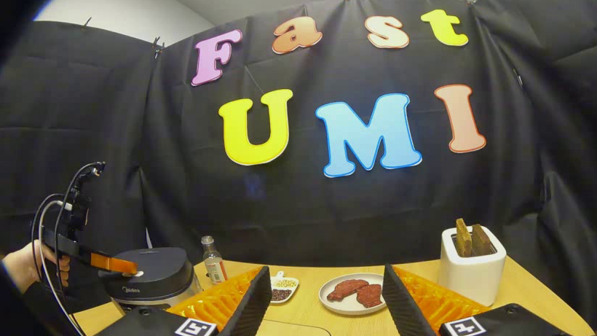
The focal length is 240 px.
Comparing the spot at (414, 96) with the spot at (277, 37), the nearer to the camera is the spot at (414, 96).
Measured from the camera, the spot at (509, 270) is 15.1in away.
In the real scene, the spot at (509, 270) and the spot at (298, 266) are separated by 30.1in, point to point.
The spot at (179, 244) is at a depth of 35.8in.
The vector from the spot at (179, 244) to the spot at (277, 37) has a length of 44.9in.
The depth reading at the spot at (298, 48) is 35.1in.
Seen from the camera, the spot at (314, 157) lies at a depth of 33.8in.
